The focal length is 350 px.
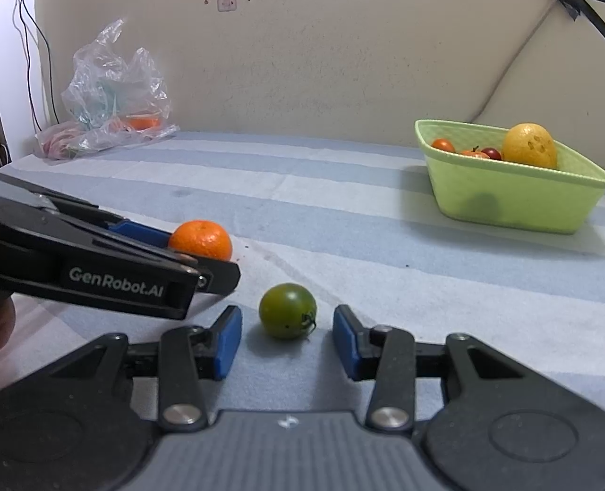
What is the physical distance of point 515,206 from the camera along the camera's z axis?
0.23 meters

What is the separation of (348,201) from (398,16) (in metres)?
0.29

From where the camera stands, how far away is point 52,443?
0.134 ft

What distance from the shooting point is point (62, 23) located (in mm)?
533

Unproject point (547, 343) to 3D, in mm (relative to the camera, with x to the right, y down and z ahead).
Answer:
(126, 51, 143)

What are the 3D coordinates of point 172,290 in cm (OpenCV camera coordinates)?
(-4.5, 1.6, 11.6)

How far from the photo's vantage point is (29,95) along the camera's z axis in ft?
2.03

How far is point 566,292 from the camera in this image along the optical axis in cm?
17.2

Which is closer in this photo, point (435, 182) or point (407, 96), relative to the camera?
point (435, 182)

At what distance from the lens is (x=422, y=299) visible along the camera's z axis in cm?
18.1

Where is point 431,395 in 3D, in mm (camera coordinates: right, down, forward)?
(53, 61, 128)

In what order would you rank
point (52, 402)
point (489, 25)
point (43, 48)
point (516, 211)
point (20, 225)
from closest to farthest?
1. point (52, 402)
2. point (20, 225)
3. point (516, 211)
4. point (489, 25)
5. point (43, 48)

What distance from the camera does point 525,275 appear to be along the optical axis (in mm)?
190

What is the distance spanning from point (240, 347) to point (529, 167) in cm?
21.2

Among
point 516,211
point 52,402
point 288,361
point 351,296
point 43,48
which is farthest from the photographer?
point 43,48

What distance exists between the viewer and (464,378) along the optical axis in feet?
0.22

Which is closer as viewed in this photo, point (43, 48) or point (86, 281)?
point (86, 281)

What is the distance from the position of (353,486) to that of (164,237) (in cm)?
18.2

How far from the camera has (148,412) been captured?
11.5 centimetres

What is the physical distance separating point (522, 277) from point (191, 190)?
28.5 centimetres

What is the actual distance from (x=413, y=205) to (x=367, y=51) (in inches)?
10.68

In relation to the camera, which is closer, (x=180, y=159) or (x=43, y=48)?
(x=180, y=159)

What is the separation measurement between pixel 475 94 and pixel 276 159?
0.933ft
